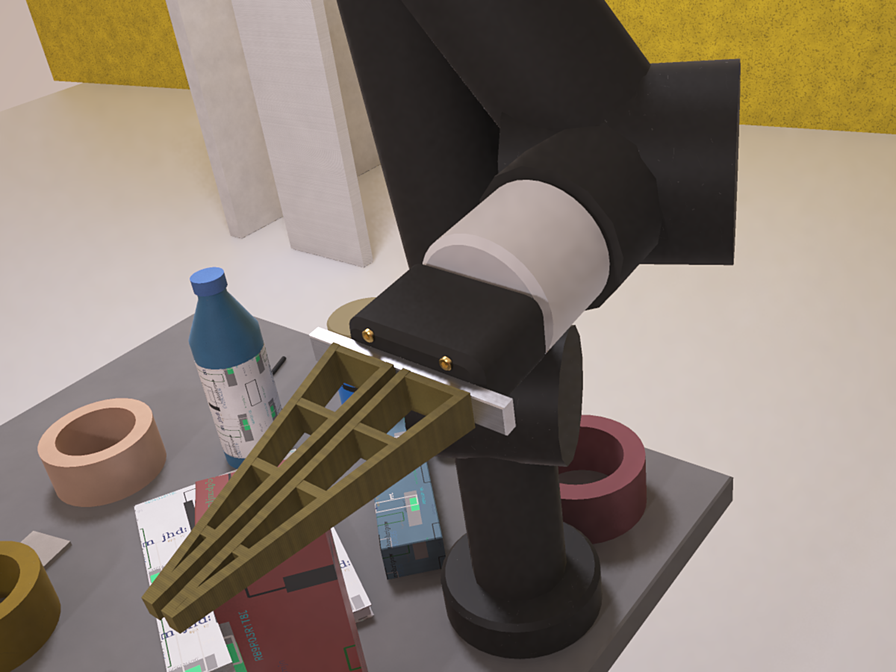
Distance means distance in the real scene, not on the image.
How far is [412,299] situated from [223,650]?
448mm

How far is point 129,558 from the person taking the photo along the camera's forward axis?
80.0cm

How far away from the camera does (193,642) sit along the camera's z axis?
2.269 ft

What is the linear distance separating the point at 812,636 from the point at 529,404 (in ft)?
3.539

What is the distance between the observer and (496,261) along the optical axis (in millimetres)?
335

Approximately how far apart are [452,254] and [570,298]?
0.153ft

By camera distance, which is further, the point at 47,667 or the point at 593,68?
the point at 47,667

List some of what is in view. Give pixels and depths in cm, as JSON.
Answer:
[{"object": "bottle", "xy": [231, 366], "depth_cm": 82.4}]

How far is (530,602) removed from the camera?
0.652 m

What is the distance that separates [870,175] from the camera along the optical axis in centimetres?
279.5

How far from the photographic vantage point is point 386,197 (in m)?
3.156

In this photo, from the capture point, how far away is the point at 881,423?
71.36 inches

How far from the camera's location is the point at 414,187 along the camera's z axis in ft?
1.525

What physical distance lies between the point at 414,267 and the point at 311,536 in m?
0.118

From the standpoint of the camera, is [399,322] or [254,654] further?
[254,654]

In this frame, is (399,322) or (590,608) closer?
(399,322)

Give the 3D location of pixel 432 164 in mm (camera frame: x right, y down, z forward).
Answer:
(-7, -83, 451)

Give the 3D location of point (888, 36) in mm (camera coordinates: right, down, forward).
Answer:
(1378, -936, 2911)
